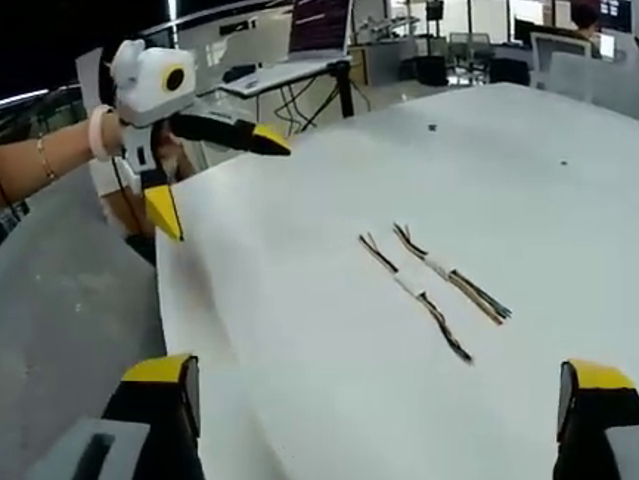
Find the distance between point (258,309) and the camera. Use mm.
282 mm
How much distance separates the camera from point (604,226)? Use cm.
25.2 cm
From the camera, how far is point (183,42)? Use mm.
4401 mm
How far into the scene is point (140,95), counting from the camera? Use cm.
23.0 cm
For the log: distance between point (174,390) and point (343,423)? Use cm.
13.7 cm
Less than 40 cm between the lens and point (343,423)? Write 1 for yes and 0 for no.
1
